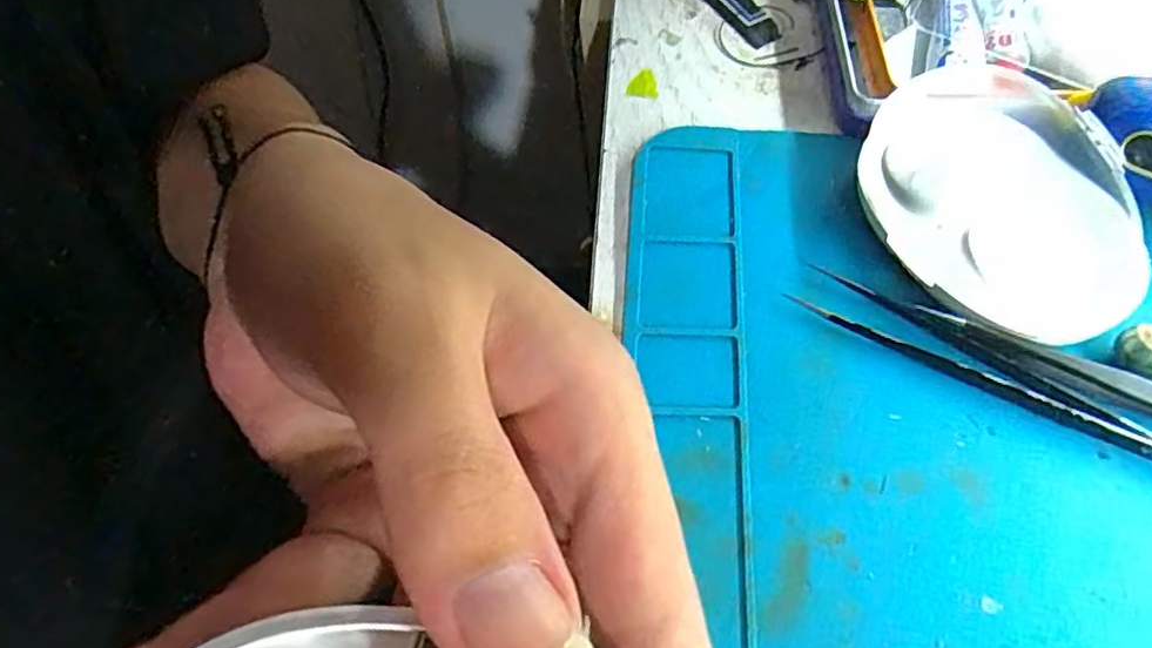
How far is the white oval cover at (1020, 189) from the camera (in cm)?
21.9
